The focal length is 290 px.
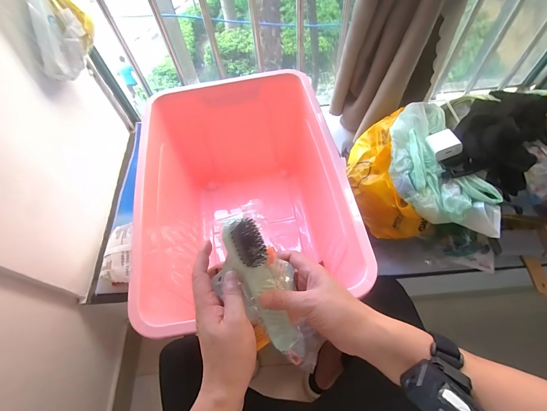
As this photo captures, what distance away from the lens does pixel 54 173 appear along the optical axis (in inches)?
25.50

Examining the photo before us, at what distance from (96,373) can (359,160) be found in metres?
0.922

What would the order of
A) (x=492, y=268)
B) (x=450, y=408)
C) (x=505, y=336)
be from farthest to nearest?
1. (x=505, y=336)
2. (x=492, y=268)
3. (x=450, y=408)

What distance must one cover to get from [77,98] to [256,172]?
51.7cm

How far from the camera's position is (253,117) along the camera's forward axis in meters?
0.785

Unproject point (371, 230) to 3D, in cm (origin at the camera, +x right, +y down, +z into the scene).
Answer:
(25.5, 6.4, 74.3)

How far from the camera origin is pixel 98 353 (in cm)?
79.2

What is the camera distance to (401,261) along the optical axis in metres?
0.772

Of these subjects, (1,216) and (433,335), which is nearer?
(433,335)

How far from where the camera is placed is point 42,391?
66.7 centimetres

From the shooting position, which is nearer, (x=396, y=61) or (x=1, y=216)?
(x=1, y=216)

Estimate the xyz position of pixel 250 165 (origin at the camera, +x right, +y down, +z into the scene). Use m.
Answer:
(-0.070, -0.119, 0.860)

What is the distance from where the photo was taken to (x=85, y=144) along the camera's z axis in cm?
77.9

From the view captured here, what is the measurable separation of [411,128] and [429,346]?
1.479 feet

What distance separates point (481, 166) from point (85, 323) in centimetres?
99.6

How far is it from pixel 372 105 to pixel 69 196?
78.6cm

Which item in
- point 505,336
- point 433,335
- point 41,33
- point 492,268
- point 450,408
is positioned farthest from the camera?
point 505,336

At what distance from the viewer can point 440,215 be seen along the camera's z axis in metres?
0.568

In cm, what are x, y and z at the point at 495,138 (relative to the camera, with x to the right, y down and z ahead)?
(40.9, -12.3, 52.7)

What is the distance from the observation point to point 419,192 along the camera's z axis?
0.562m

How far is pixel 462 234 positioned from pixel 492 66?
0.772 metres

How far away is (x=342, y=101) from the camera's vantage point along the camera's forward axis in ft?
2.763
